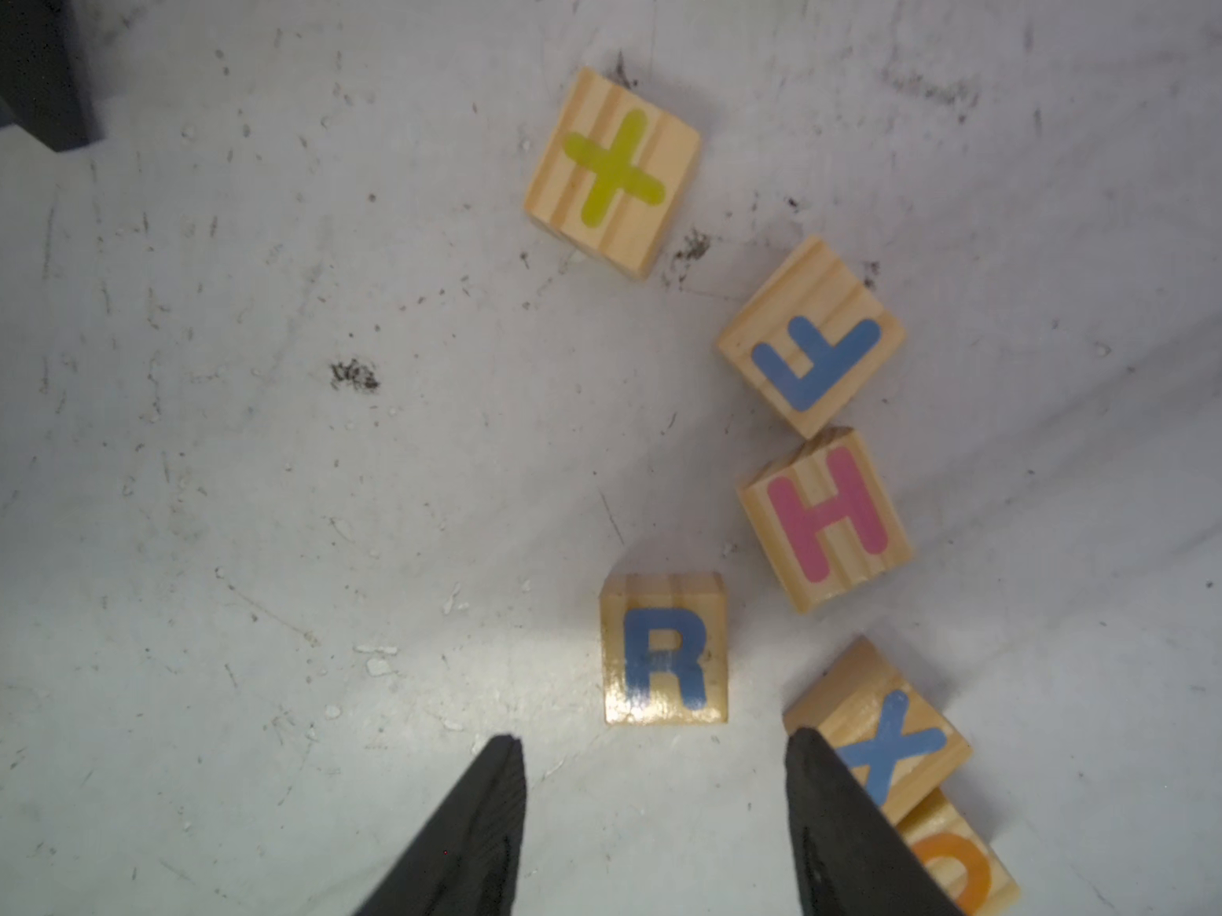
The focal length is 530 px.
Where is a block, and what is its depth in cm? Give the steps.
Pixel: (623, 152)
Opposite edges: (546, 144), (676, 202)
Size in the image = sqrt((676 - 546)^2 + (202 - 144)^2) = 142 px
Real size: about 3.0 cm
Distance from the camera = focal length * real size / size in the image = 530 * 3.0 / 142 = 11.2 cm
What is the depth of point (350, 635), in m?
0.143
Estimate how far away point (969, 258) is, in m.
0.125
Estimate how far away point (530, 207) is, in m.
0.114
